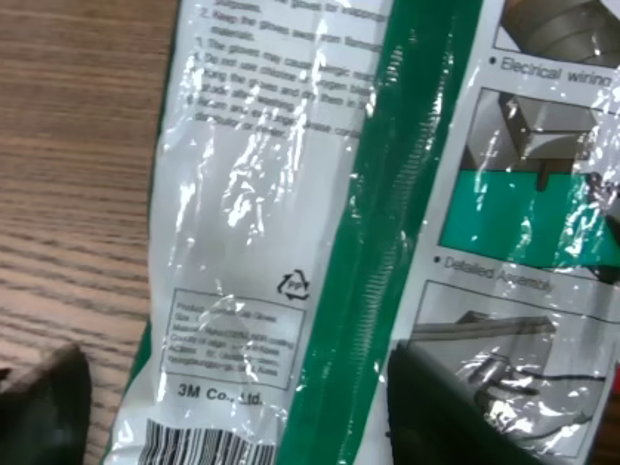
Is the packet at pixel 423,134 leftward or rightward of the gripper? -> right
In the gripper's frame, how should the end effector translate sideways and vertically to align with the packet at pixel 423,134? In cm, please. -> Move 4.4 centimeters right and 3.6 centimeters up.
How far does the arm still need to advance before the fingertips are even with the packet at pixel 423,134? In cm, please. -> The packet at pixel 423,134: 3.9 centimeters.
